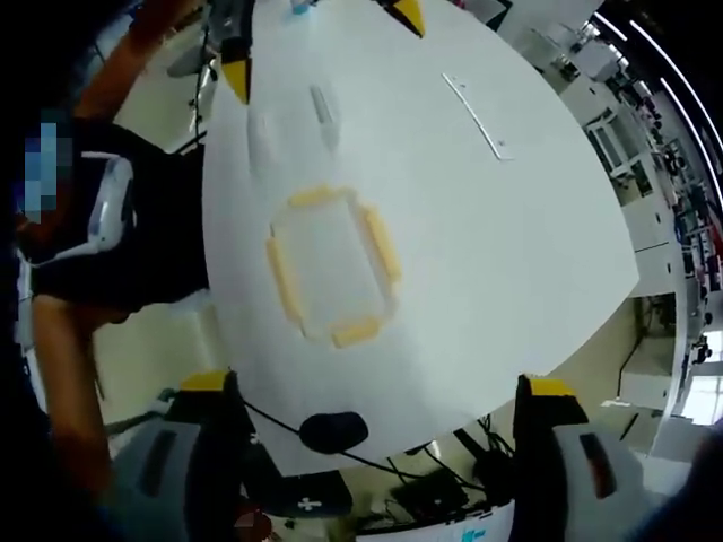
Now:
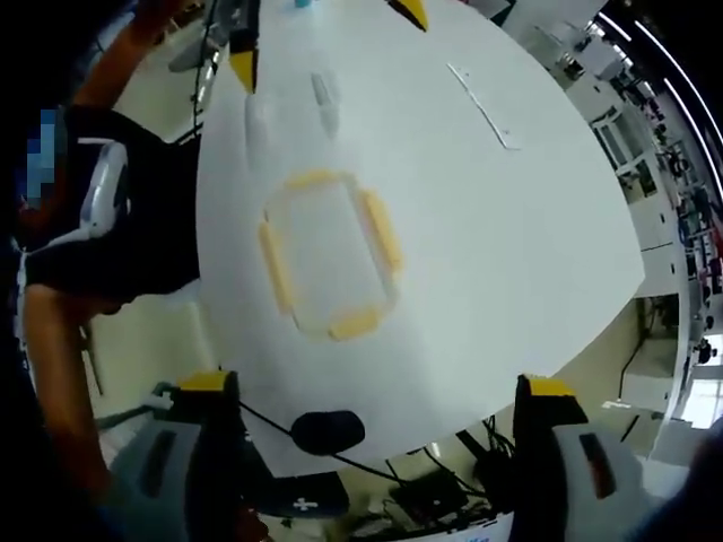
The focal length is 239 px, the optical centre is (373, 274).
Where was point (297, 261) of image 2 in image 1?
[302, 274]
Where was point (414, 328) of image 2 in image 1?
[411, 334]
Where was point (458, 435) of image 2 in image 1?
[455, 434]
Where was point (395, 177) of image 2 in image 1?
[393, 193]
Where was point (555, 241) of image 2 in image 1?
[547, 248]
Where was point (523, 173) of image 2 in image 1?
[516, 183]
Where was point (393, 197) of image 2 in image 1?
[391, 212]
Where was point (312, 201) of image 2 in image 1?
[315, 217]
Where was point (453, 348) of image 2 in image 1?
[448, 352]
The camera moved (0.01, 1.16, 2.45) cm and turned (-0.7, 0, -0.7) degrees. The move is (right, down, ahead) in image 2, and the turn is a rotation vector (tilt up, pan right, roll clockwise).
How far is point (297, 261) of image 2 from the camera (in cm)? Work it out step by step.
Match in image 1: (302, 274)
Lens distortion: small
Without the rotation = (302, 274) rotated by (0.7, 0, 0.7) degrees = (302, 270)
Parallax in y = 270 - 261 = 9 px, too small to triangulate
Depth: about 29.6 cm
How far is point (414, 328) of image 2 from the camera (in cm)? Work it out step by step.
Match in image 1: (411, 334)
Lens distortion: small
Without the rotation = (411, 334) rotated by (0.7, 0, 0.7) degrees = (410, 331)
Parallax in x = 410 - 414 = -4 px, too small to triangulate
Depth: about 30.2 cm
